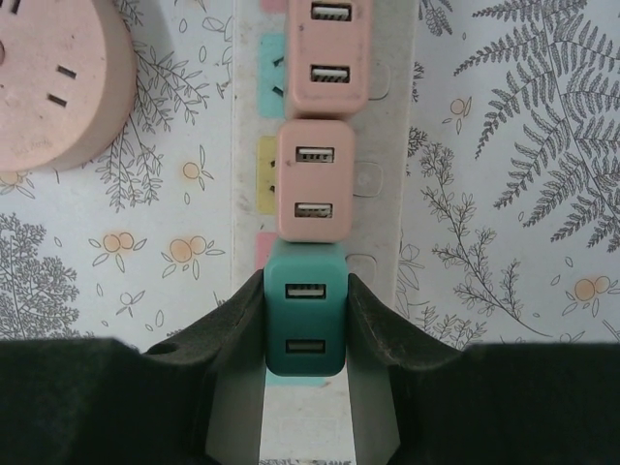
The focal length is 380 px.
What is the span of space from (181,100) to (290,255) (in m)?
0.119

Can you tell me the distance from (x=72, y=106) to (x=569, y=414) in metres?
0.193

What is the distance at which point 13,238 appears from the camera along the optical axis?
20.1 cm

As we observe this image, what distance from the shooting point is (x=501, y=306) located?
21.3 centimetres

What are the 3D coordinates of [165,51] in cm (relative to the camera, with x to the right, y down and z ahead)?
(-7.2, -8.8, 18.6)

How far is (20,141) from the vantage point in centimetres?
16.4

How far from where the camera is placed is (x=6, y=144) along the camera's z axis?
0.164 meters

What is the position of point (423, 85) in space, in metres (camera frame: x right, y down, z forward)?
(0.056, -0.073, 0.191)

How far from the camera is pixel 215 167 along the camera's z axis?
19.6 cm

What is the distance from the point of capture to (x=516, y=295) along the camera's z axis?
0.212 m

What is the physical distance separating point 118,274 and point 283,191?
134 millimetres

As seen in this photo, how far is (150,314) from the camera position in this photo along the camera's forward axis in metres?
0.210

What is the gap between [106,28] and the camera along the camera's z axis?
161 millimetres

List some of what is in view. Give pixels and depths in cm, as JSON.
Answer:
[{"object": "dark teal square plug", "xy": [305, 329], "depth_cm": 11.7}, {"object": "pale pink square plug", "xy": [315, 179], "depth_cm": 11.9}, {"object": "white leaf-printed table cover", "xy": [504, 145], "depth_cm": 19.7}, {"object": "round pink socket disc", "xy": [48, 87], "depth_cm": 16.1}, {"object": "long white plastic power strip", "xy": [387, 145], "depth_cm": 15.7}]

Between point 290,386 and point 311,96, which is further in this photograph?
point 290,386

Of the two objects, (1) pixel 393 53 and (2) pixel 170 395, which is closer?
(2) pixel 170 395

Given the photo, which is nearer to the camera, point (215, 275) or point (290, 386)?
point (290, 386)
